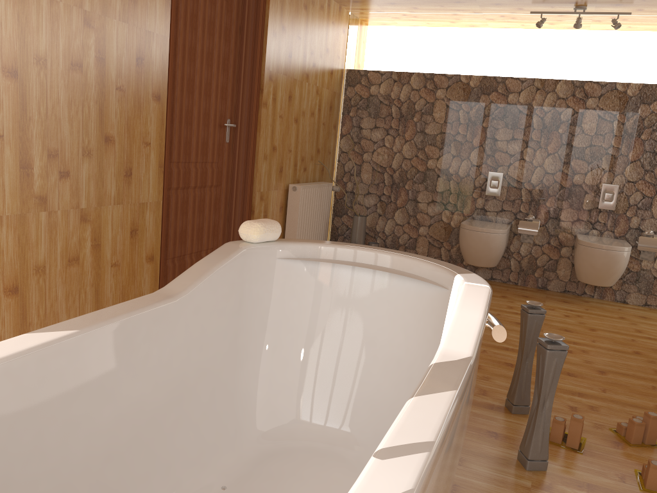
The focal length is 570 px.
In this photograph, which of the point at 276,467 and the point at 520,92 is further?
the point at 520,92

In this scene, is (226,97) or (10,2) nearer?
(10,2)

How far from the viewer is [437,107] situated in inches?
193

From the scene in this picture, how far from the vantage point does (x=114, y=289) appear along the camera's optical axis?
110 inches

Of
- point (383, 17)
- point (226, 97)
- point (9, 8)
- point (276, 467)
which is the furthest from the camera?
point (383, 17)

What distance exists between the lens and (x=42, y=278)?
2379 mm

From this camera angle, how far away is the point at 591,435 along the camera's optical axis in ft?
7.46

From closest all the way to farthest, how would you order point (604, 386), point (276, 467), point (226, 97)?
point (276, 467)
point (604, 386)
point (226, 97)

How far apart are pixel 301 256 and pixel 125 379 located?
80 cm

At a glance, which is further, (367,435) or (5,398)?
(367,435)

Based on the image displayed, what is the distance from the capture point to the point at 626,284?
4543 mm

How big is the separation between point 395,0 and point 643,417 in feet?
11.6

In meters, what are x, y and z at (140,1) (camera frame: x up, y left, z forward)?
(1.14, 0.88, 2.66)

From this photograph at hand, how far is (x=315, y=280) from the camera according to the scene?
6.65 feet

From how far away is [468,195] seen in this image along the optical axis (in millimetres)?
4906

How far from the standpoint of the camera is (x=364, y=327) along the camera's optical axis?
2.01 metres

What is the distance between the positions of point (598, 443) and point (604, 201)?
9.19 feet

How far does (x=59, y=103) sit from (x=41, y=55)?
0.65ft

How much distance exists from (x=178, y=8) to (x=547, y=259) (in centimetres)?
341

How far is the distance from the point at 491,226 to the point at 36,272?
3.32m

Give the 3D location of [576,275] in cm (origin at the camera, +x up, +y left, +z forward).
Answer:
(-22, -194, 445)

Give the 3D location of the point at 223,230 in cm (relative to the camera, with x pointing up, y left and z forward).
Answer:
(11, 73, 395)

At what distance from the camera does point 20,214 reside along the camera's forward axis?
223cm
